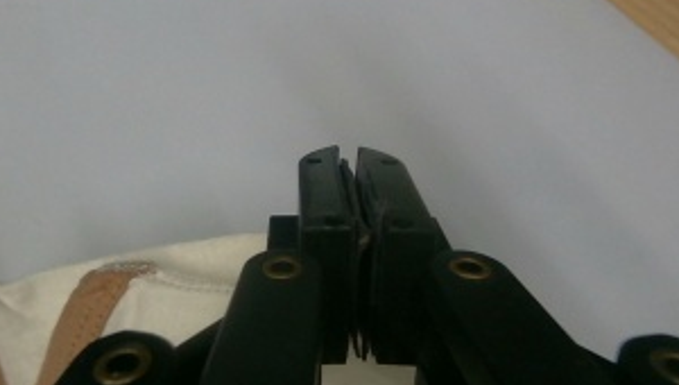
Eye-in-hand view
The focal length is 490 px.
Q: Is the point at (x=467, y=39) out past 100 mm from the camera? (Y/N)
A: Y
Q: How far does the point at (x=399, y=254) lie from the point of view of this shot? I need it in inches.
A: around 3.2 in
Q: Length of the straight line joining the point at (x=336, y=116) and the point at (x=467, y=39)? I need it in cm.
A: around 6.9 cm
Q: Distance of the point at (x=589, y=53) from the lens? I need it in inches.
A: around 8.4 in
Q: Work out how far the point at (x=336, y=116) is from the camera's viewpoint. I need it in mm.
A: around 195 mm
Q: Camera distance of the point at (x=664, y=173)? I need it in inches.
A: around 7.5 in
